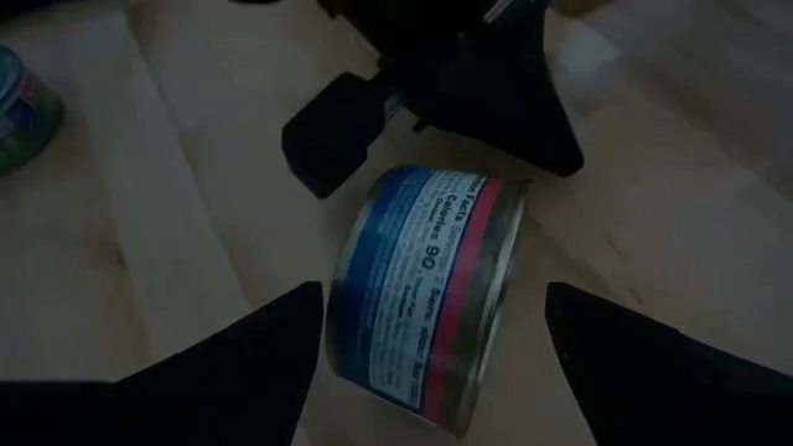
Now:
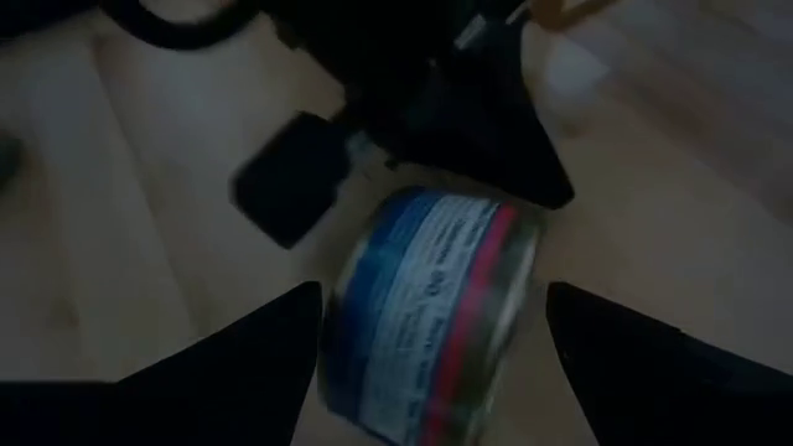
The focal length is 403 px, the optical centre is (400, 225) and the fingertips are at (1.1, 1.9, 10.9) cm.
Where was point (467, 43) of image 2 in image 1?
[495, 18]
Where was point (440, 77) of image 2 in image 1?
[468, 48]
